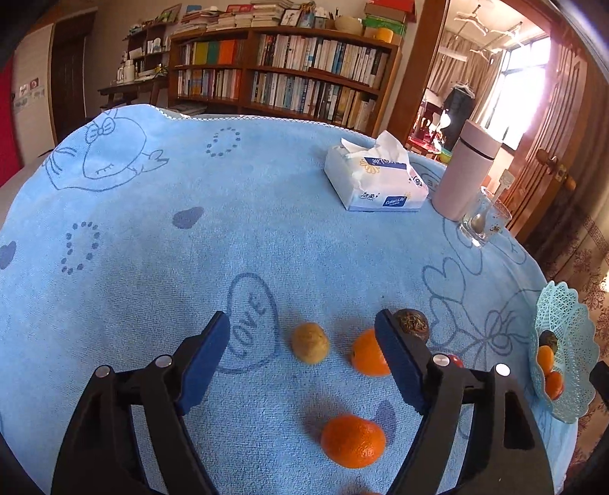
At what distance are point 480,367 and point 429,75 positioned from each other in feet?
4.599

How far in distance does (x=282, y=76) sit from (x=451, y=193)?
4.061ft

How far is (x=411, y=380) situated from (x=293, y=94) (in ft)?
4.635

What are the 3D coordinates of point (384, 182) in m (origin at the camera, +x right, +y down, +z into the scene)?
(0.098, -0.082, 0.261)

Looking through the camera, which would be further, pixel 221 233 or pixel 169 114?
pixel 169 114

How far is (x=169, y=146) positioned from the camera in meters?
0.293

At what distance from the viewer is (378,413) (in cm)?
13.4

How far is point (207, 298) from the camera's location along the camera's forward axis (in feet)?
0.548

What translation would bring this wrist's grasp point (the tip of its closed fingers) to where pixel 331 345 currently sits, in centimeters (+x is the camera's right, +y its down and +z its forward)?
(2.2, 3.6, 3.5)

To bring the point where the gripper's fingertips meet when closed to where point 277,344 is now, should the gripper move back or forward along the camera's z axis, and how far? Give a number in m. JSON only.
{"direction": "forward", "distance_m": 0.027}

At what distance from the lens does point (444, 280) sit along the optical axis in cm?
22.8

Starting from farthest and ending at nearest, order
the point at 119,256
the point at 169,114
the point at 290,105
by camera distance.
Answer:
the point at 290,105, the point at 169,114, the point at 119,256

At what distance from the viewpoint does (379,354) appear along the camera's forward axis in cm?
13.9

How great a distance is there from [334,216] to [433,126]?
10.192ft

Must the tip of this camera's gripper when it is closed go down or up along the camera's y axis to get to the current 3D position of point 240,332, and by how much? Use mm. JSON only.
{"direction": "down", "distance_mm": 24}

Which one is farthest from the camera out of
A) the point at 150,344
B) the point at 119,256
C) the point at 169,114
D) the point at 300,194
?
the point at 169,114

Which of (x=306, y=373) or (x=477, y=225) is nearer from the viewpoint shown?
(x=306, y=373)

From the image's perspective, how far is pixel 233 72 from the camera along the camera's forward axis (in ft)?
3.753

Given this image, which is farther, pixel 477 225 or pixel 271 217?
pixel 477 225

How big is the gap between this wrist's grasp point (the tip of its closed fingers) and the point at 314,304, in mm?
56

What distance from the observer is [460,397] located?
1.87 inches

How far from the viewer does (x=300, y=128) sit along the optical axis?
359mm

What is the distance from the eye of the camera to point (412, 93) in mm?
967

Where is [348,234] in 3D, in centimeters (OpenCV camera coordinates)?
(4.9, -1.7, 24.5)

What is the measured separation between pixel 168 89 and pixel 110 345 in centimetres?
205.1

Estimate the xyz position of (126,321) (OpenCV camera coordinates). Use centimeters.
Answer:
(-13.4, 5.4, 13.6)

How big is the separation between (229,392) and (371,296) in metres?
0.141
